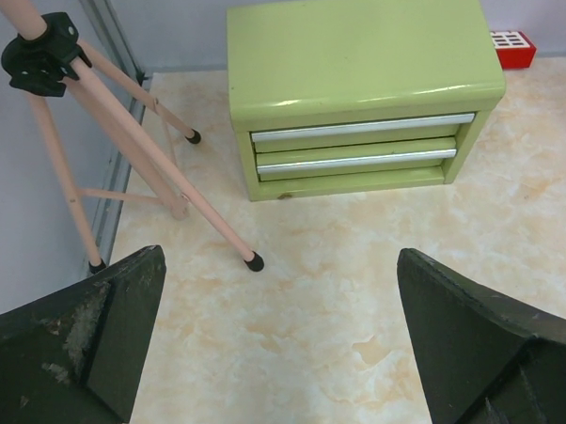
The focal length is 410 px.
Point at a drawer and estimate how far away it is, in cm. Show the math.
Position in the image: (363, 133)
Edge pixels: (253, 142), (460, 124)
Size in the image = sqrt((460 - 253)^2 + (142 - 124)^2) = 208 px
Real size: about 23.6 cm
Distance from the camera = focal length * real size / size in the image = 410 * 23.6 / 208 = 46.5 cm
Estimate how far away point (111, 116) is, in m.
0.35
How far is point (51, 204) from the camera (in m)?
0.50
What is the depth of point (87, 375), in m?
0.09
